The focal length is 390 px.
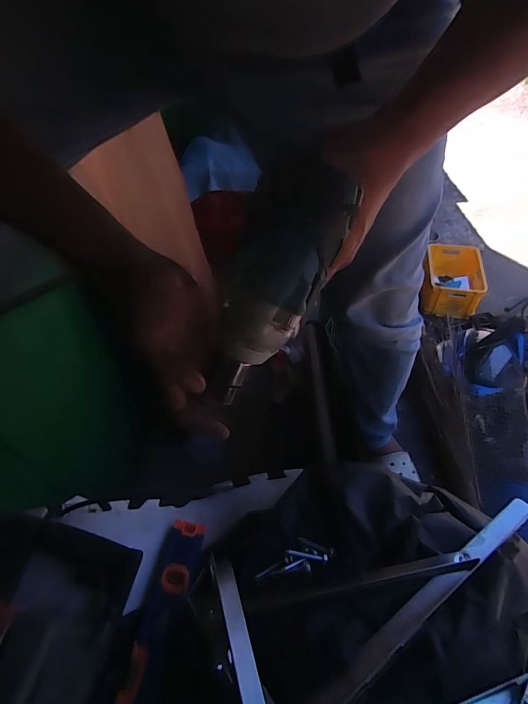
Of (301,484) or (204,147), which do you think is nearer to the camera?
(301,484)

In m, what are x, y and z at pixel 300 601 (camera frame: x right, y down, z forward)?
(0.045, 0.304, 0.447)

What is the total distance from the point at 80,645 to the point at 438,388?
36.31 inches

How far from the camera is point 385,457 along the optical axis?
84.8cm

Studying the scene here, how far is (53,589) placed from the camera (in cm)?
46.3

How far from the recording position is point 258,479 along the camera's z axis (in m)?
0.64

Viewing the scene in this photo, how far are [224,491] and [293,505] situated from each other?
0.14 m

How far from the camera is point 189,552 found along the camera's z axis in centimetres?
55.6

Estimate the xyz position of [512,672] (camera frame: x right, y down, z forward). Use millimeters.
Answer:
(292, 377, 418)

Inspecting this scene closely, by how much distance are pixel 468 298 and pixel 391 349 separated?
2308mm

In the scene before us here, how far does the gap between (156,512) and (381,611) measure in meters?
0.36

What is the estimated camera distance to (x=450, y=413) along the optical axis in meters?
0.94

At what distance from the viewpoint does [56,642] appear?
40.4 centimetres

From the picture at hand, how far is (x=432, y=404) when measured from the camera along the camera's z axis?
3.233ft

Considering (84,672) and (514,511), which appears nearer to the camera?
(84,672)

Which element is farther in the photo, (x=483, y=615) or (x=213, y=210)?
(x=213, y=210)

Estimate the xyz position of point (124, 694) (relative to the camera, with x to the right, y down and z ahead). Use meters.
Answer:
(-0.160, 0.392, 0.416)

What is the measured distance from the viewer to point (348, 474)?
550 millimetres

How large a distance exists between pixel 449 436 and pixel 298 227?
2.727 ft

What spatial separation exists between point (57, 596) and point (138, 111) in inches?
22.14

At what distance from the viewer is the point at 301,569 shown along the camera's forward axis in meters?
0.47

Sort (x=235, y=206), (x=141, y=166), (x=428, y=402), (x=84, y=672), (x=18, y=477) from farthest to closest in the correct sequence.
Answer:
(x=235, y=206)
(x=141, y=166)
(x=428, y=402)
(x=18, y=477)
(x=84, y=672)

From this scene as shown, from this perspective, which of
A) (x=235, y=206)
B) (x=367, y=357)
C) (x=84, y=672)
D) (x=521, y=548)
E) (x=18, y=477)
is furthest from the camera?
(x=235, y=206)
